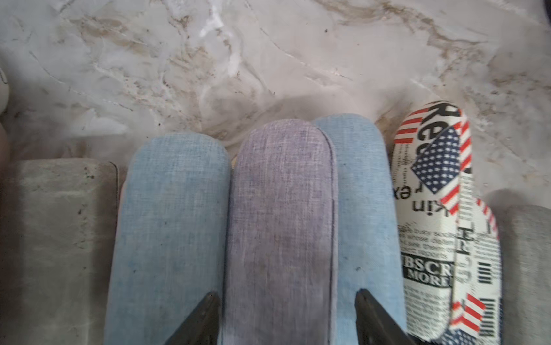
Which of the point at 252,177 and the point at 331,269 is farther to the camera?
the point at 252,177

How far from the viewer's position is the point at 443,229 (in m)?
0.131

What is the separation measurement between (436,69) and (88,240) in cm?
32.5

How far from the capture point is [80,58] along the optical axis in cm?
20.5

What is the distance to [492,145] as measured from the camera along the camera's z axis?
0.680 ft

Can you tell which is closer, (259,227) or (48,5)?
(259,227)

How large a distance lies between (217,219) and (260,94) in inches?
4.86

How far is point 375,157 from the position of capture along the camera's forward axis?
133mm

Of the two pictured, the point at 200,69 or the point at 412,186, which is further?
the point at 200,69

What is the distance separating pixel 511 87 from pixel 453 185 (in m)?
0.178

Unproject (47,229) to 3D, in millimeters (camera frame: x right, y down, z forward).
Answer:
(-146, 34, 147)

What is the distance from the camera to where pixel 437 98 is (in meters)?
0.213

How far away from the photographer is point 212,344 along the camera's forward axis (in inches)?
3.56

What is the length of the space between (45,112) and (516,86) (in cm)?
44.6

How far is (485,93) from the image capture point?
216mm

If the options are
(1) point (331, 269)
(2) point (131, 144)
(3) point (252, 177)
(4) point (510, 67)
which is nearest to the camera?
(1) point (331, 269)

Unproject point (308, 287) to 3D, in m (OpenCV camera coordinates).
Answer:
(0.015, 0.049, 0.098)

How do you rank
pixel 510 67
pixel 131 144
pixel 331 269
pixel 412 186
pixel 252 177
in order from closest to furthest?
1. pixel 331 269
2. pixel 252 177
3. pixel 412 186
4. pixel 131 144
5. pixel 510 67

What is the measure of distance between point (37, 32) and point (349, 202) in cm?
29.5

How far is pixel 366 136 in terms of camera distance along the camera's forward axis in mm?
136

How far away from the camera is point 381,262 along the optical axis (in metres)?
0.121

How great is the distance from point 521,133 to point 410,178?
6.50 inches

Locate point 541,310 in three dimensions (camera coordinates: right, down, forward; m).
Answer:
(0.198, 0.095, 0.151)
